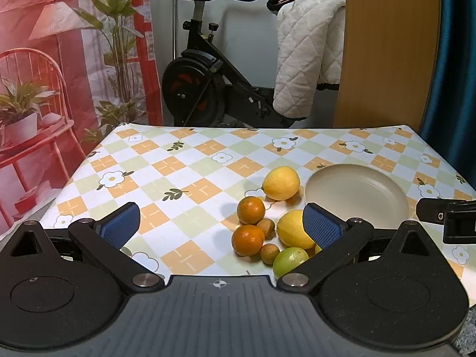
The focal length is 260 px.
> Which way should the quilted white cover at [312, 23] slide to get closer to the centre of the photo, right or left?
left
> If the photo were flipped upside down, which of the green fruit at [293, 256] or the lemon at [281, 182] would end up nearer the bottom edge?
the lemon
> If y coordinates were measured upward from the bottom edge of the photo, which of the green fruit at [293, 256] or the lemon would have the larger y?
the lemon
